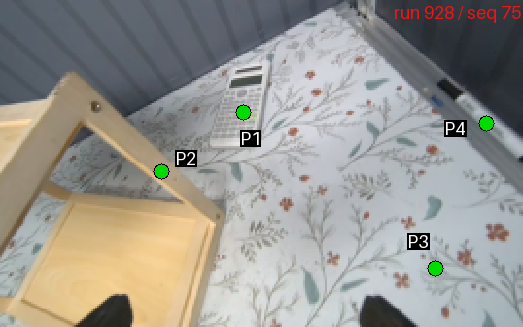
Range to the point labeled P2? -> 218 mm
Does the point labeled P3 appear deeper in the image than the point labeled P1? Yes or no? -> no
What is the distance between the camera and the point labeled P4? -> 314 mm
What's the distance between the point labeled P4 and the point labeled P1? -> 318 mm
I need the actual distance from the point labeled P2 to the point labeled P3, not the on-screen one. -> 267 mm
